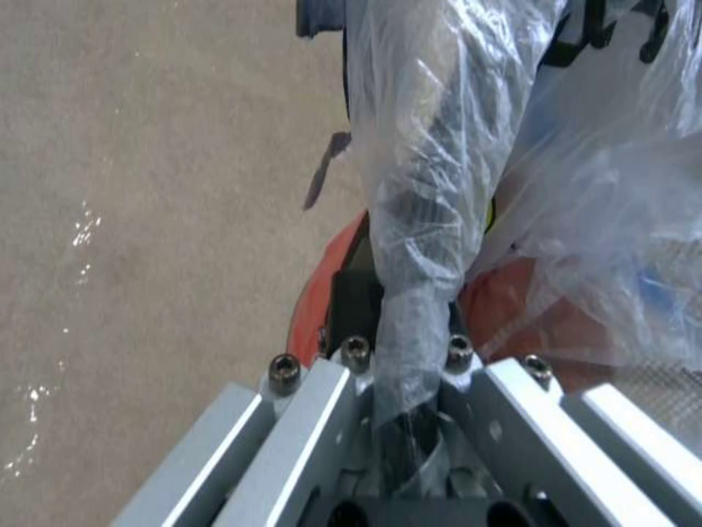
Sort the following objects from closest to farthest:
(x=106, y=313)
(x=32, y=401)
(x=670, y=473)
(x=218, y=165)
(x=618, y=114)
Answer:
(x=670, y=473), (x=618, y=114), (x=32, y=401), (x=106, y=313), (x=218, y=165)

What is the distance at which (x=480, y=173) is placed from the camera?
9.7 cm

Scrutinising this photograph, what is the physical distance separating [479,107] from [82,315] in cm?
53.7

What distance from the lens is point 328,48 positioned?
866mm

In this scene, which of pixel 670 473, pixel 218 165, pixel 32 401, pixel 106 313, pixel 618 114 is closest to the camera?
pixel 670 473

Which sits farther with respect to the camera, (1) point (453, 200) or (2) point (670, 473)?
(1) point (453, 200)

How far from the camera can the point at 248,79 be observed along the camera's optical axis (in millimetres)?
731

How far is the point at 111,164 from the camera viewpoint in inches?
21.79

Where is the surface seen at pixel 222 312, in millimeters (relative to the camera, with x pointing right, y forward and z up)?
(-190, 530, -56)

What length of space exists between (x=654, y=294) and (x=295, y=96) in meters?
0.696

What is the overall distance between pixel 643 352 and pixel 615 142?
0.311 ft

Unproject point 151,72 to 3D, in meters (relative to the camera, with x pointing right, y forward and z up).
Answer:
(-0.365, 0.647, 0.260)

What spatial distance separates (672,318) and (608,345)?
0.031 m

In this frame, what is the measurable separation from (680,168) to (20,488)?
1.928 feet

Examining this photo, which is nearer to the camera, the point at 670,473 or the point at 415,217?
the point at 670,473

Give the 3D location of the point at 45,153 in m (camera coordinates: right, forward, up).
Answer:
(-0.452, 0.523, 0.121)

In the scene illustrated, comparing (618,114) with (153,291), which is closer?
(618,114)

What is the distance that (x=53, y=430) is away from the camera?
0.406 meters

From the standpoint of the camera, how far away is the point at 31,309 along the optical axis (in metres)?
0.443

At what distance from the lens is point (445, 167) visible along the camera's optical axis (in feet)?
0.308

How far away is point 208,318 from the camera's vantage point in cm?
51.8

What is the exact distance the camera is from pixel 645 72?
146mm

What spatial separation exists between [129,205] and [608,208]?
593 mm
